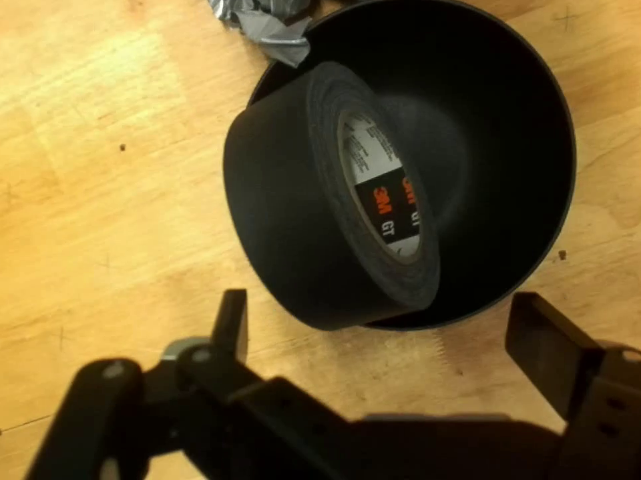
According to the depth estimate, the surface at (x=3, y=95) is 32.5 cm from the camera.
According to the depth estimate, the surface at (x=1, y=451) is 36.4 cm from the camera.
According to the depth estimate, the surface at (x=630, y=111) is 31.3 cm from the camera.
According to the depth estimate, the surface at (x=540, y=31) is 30.8 cm from the camera.
